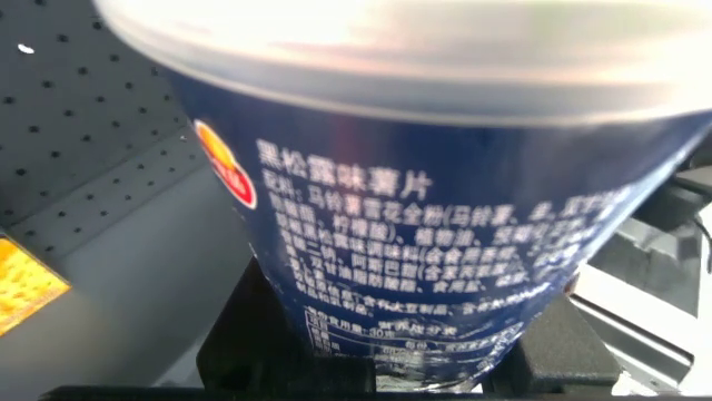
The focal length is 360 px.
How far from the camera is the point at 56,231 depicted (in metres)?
0.309

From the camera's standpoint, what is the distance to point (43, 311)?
28.9 centimetres

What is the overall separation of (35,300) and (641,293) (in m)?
0.630

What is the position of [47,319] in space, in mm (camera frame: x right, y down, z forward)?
(-242, 88, 285)

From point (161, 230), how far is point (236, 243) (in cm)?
7.2

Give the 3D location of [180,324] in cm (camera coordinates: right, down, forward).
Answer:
(-14.2, 9.5, 29.6)

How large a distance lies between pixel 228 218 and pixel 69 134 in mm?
142

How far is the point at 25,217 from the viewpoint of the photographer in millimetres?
286

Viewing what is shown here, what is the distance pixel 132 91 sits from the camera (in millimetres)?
310

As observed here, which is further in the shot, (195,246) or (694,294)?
(694,294)

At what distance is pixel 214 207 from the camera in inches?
14.48

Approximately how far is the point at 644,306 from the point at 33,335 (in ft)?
2.029

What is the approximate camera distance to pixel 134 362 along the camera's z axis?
275 mm

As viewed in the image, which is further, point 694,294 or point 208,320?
point 694,294

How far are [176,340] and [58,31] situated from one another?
236 millimetres

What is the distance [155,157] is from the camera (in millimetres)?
357

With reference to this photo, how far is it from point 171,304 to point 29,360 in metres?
0.098

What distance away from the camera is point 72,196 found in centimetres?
30.9

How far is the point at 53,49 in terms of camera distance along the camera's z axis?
25.0 centimetres

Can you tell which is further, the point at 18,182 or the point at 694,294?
the point at 694,294

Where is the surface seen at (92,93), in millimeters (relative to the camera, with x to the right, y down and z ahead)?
(-206, -89, 284)
